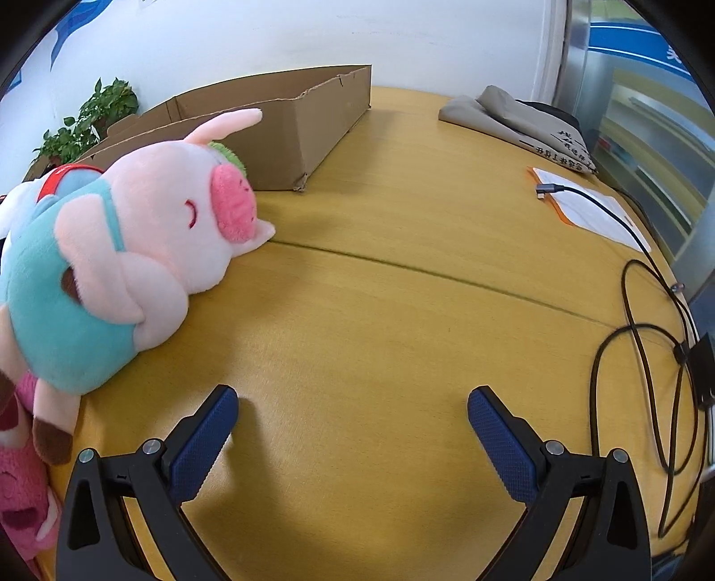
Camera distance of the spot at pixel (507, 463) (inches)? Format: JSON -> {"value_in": 2.7}
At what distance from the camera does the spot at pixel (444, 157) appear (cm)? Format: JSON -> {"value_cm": 26.2}
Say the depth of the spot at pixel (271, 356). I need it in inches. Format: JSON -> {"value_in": 4.9}
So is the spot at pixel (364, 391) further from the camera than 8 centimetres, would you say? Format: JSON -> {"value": true}
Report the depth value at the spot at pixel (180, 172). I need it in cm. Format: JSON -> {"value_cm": 9.3}
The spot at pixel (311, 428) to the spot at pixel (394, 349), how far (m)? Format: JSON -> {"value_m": 0.052}
